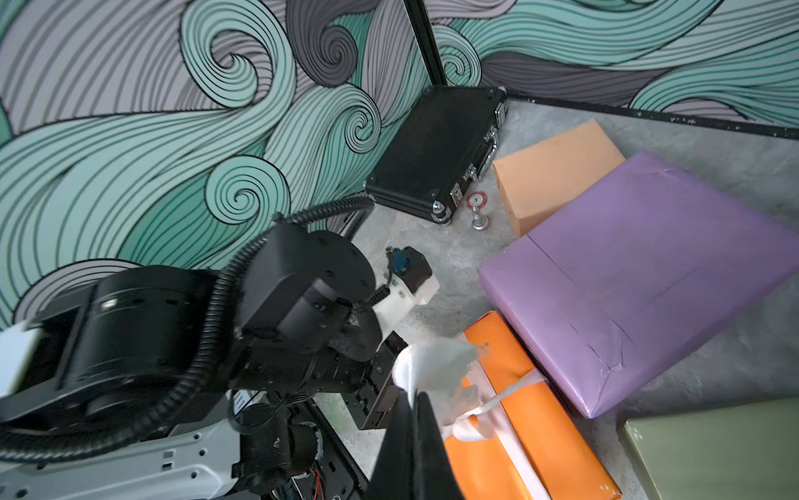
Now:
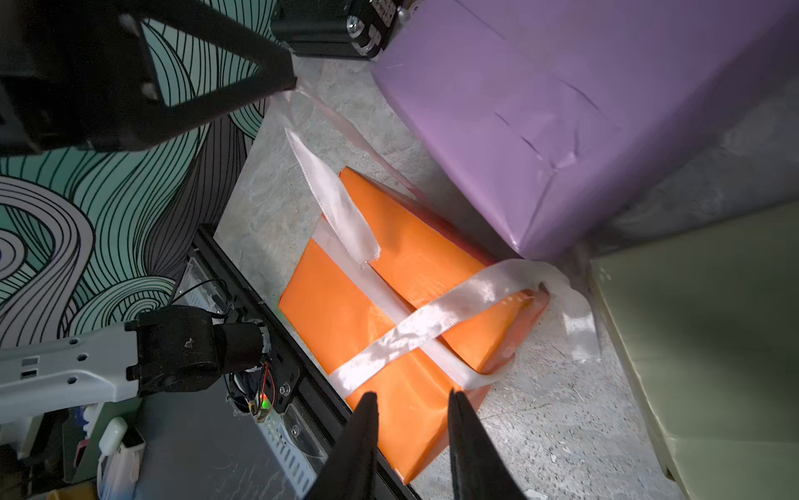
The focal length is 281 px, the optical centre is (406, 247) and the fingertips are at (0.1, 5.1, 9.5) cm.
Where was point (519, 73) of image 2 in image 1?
[582, 304]
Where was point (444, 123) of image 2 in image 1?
[533, 318]
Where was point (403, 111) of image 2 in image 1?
[498, 295]
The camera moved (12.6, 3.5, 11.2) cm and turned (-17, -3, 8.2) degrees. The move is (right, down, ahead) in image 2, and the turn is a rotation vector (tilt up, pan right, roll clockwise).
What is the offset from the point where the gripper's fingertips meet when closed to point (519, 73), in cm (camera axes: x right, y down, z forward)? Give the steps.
Match in image 1: (582, 304)
Lens distortion: small, but non-square pixels can throw off triangulation
Depth by eye ≈ 15.7 cm
Right of the camera ≈ 6.3 cm
Down from the camera ≈ -9.1 cm
Offset = (right, down, depth) - fingertips = (6.3, -9.1, 15.7) - (0.1, 5.1, 9.5) = (6.2, -14.2, 6.2) cm
Between the fingers? no
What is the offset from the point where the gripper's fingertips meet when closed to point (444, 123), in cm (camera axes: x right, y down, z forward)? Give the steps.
Match in image 1: (533, 318)
Lens distortion: small
Corrected for the turn = (533, 318) rotated by (17, 3, -8.2) degrees = (551, 214)
Disparity in x = 551 - 444 = 107 px
Pixels from centre = 551 - 406 = 145 px
Depth = (focal length × move right - pixels from centre × move ahead) / disparity = (281 × 12.6 - 145 × 11.2) / 107 = (3540.6 - 1624) / 107 = 1916.6 / 107 = 17.9 cm
Right of the camera ≈ 2.4 cm
Down from the camera ≈ -7.4 cm
Offset = (right, down, depth) - fingertips = (2.4, -7.4, 17.9) - (0.1, 5.1, 9.5) = (2.3, -12.5, 8.4) cm
Between the fingers? no
